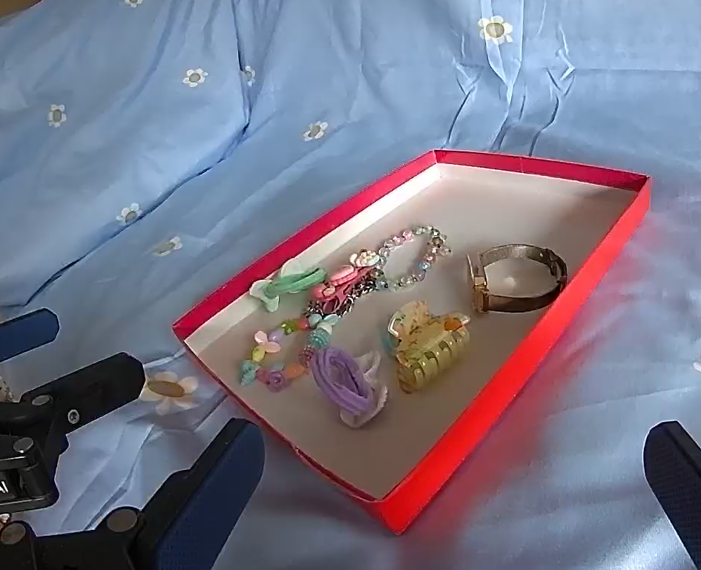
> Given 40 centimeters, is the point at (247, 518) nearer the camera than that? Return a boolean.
True
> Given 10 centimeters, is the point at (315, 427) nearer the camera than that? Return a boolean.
False
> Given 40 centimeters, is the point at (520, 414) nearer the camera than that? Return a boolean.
True
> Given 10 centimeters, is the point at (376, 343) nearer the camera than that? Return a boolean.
False
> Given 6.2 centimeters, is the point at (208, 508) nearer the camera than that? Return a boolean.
False
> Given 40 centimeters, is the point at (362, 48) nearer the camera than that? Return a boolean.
False
